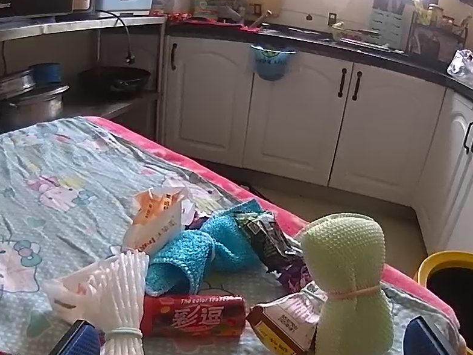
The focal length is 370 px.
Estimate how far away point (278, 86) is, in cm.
153.1
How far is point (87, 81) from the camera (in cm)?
140.8
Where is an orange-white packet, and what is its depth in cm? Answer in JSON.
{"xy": [156, 219], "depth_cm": 34.8}
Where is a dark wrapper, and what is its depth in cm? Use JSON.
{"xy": [269, 238], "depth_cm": 37.4}
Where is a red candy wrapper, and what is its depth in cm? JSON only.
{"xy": [193, 317], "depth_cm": 28.9}
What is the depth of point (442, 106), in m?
1.38
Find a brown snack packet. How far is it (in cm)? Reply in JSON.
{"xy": [283, 330], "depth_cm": 27.4}
